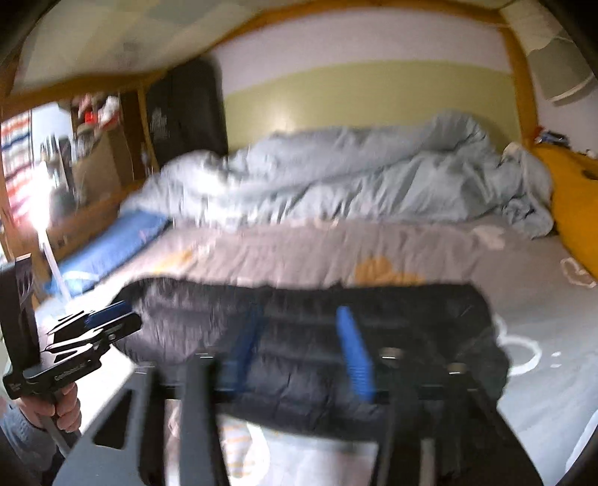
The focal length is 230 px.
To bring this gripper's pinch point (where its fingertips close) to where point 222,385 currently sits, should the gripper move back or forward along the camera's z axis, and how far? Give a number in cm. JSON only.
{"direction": "back", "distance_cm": 6.5}

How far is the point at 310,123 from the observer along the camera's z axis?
2.891 ft

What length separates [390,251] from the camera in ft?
1.527

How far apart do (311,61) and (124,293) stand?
1.037m

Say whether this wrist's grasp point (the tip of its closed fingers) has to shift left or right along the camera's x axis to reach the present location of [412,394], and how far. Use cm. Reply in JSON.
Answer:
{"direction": "right", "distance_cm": 3.4}

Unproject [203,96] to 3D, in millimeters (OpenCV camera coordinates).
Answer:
(-454, -746, 869)

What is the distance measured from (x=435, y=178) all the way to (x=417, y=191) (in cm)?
6.5

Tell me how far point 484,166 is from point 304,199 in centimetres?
59.8

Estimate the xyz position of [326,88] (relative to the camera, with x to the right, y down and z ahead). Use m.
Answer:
(0.122, -0.672, 0.786)

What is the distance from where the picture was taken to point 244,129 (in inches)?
38.53

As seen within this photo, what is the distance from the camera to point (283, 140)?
67.4 cm

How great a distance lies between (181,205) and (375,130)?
2.525 feet

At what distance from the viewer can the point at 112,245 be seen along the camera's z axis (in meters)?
0.649

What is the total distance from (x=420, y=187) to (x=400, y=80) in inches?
21.56

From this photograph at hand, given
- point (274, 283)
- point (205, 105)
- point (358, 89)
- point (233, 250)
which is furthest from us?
point (205, 105)

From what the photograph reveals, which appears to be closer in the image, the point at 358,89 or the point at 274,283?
the point at 274,283

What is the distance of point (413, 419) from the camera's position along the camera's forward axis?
1.81 inches

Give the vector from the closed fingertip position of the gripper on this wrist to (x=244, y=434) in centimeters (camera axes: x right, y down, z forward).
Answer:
(-5.9, 16.5, 6.0)

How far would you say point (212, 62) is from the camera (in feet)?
2.643

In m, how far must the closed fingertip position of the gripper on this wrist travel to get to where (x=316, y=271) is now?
0.333

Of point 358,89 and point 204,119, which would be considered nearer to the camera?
point 358,89

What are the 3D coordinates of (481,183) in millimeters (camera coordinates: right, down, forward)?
(539, -196, 493)

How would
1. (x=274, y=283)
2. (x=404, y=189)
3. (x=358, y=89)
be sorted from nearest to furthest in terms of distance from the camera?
(x=274, y=283) → (x=404, y=189) → (x=358, y=89)

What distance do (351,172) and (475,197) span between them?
37.7cm

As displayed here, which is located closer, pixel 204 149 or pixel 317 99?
pixel 317 99

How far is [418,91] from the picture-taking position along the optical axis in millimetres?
671

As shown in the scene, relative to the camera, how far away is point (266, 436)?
7.35 inches
